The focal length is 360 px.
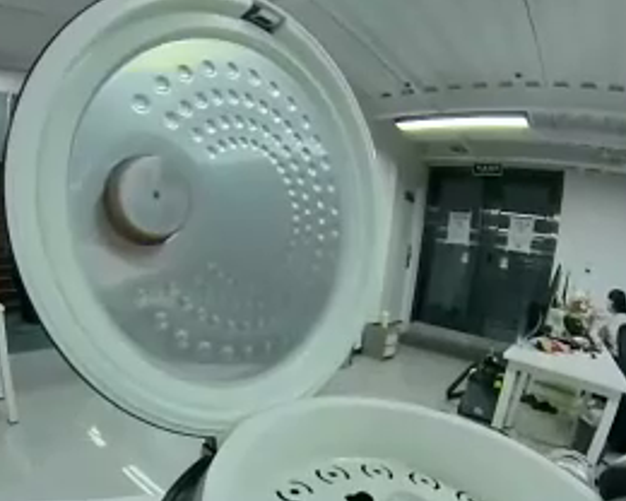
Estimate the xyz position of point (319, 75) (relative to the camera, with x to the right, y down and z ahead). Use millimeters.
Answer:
(6, -122, 261)

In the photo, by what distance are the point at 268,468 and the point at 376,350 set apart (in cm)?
415.8

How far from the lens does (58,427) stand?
5.453 feet

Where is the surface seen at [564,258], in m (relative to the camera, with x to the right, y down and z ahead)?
(3.081, -0.071, 4.268)

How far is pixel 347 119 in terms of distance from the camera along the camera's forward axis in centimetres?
28.4

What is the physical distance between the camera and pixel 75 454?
1443 mm

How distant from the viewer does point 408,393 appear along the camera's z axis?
3016mm

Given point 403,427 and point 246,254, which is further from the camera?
point 246,254

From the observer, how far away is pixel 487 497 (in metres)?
0.162

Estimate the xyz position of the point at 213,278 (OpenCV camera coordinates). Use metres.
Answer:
(-0.055, 0.014, 0.198)

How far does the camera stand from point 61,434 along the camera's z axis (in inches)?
62.67

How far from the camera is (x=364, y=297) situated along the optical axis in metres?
0.301

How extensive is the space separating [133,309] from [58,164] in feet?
0.237

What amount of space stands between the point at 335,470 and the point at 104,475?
179.6 centimetres

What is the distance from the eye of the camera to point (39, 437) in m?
1.524

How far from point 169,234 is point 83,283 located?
48 mm

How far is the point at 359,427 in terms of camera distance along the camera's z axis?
174 millimetres

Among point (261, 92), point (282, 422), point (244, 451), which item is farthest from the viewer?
point (261, 92)

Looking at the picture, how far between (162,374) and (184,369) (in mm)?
16

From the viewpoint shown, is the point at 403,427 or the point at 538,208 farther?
the point at 538,208

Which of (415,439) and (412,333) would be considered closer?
(415,439)

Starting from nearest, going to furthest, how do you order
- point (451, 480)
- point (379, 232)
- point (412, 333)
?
1. point (451, 480)
2. point (379, 232)
3. point (412, 333)

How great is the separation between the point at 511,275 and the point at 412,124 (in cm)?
242.2
